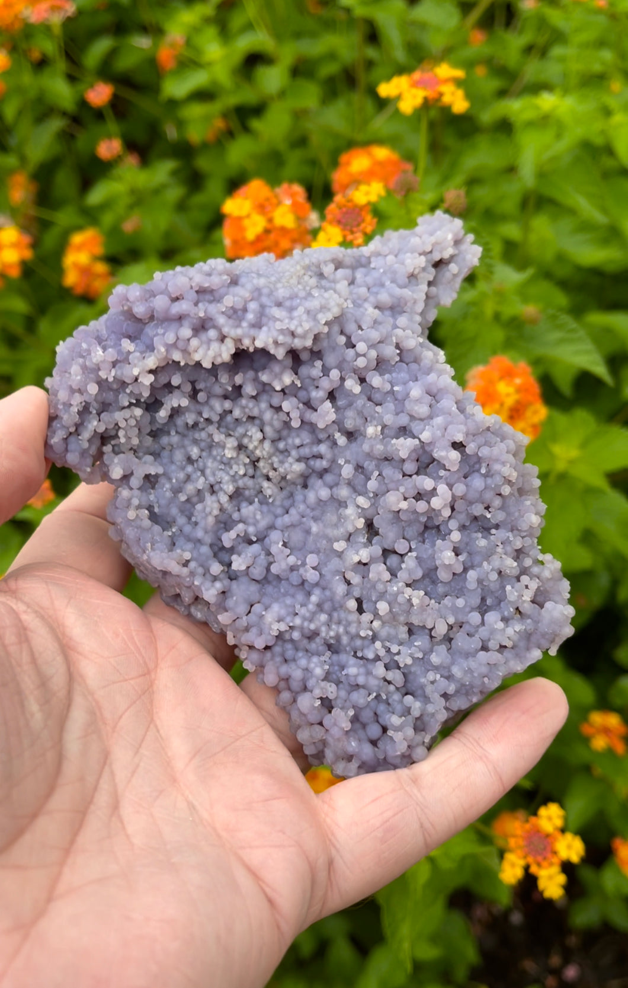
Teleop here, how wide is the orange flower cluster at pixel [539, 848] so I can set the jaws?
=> Around 3.3cm.
